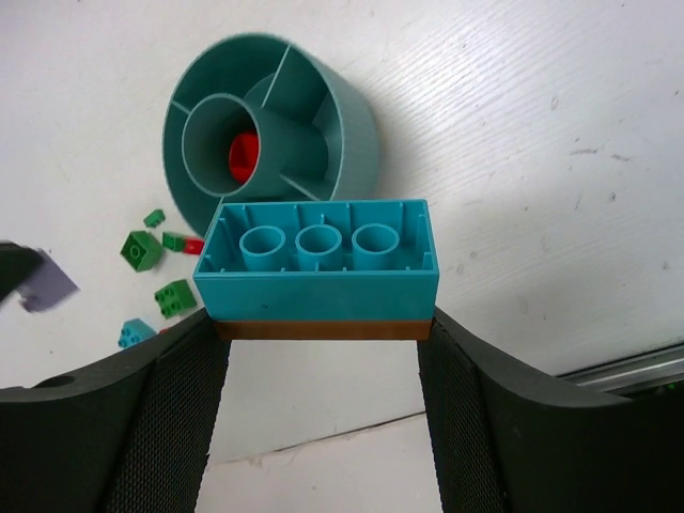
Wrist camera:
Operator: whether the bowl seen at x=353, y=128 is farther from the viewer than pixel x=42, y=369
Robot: no
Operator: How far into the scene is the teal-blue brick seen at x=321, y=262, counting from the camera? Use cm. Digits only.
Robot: 11.3
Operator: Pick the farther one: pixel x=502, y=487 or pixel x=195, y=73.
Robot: pixel x=195, y=73
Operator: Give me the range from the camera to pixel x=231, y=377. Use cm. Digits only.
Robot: 44.1
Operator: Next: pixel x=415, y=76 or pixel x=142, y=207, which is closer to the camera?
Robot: pixel x=415, y=76
